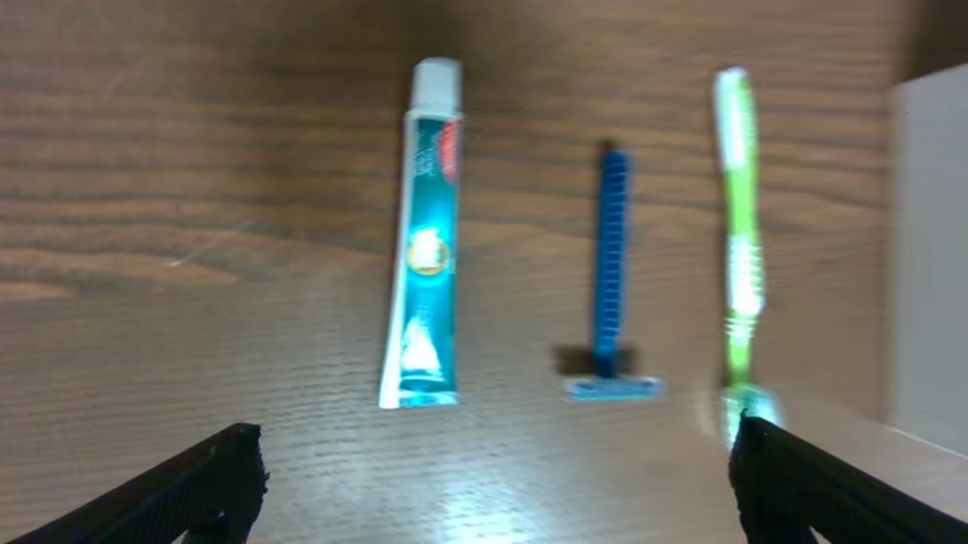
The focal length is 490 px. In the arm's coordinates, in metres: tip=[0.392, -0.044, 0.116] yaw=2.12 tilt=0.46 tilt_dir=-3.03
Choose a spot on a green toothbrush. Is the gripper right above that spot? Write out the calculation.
Green toothbrush: pixel (744, 398)
Spot straight below the gripper: (428, 340)
Gap right in the image ≈ 0.153 m
Gap up in the image ≈ -0.032 m
Image right, in the arm's axes = (cos(yaw), sin(yaw)) = (cos(2.12), sin(2.12)) = (-0.522, 0.853)
Image up, in the arm's axes = (-sin(yaw), cos(yaw)) = (-0.853, -0.522)
Move = gap right × image right + gap up × image up = 0.153 × (-0.522, 0.853) + (-0.032) × (-0.853, -0.522) = (-0.053, 0.147) m
New position = tip + move = (0.392, -0.044) + (-0.053, 0.147) = (0.339, 0.103) m
Length of the move = √((-0.053)² + 0.147²) = 0.156 m
Lined up (within 0.02 m)? 0.156 ≥ 0.02, so no
